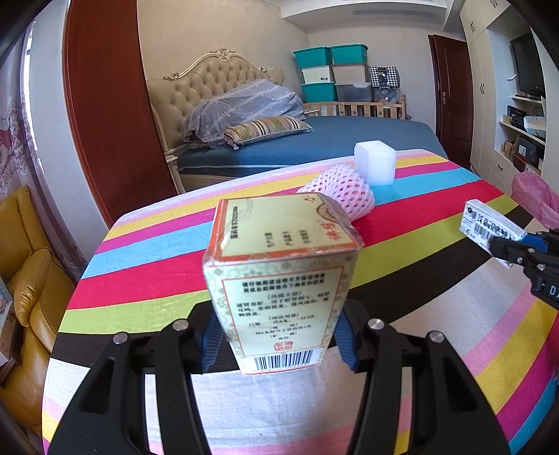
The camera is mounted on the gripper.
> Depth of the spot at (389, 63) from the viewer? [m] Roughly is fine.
Approximately 2.6m
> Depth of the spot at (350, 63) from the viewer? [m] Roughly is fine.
Approximately 2.4m
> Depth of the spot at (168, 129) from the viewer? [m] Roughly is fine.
Approximately 1.6m
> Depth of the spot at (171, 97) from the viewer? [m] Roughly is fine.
Approximately 1.5m
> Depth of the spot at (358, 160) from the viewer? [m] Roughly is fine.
Approximately 0.3m
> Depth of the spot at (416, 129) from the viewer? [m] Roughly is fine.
Approximately 1.4m
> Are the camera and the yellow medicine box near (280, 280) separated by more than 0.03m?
Yes
